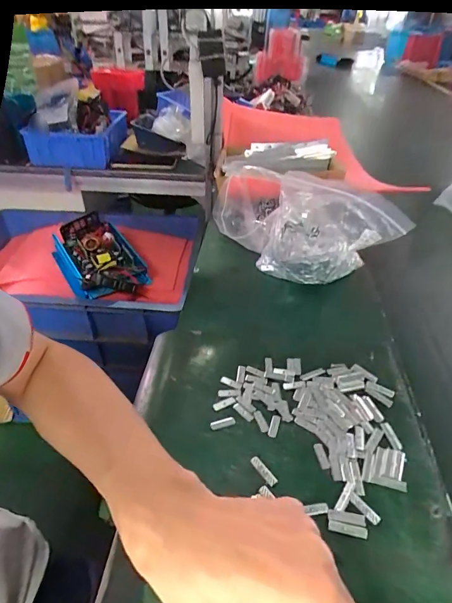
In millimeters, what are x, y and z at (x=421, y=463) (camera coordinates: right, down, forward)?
(187, 154, 354)

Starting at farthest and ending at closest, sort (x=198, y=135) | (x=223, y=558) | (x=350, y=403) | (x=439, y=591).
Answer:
(x=198, y=135)
(x=350, y=403)
(x=439, y=591)
(x=223, y=558)

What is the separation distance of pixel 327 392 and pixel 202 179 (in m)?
0.633

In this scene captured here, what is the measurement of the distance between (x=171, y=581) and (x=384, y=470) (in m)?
0.237

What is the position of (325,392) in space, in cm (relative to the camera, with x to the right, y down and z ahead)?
(11.0, 10.1, 41.4)

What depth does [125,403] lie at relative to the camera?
309mm

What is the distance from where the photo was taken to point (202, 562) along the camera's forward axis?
0.187 meters

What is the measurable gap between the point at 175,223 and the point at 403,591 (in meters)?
0.881

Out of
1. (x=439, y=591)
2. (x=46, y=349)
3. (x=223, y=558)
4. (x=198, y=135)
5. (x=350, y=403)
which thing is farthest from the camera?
(x=198, y=135)

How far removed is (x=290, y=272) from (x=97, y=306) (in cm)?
38.3

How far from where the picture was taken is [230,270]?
24.21 inches

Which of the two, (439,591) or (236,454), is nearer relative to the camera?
(439,591)

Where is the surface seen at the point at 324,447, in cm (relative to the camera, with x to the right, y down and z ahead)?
(9.6, 14.3, 36.3)

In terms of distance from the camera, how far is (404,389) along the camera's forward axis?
1.371ft

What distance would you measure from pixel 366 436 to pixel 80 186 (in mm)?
805

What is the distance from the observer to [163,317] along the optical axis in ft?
2.381

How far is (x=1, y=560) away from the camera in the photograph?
35.8cm

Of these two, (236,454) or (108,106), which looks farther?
(108,106)

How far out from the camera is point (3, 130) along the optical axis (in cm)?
83.5

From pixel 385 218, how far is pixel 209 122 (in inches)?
17.51

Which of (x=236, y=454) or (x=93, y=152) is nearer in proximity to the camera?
(x=236, y=454)

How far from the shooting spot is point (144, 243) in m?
1.024

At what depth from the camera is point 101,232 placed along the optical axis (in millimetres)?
858
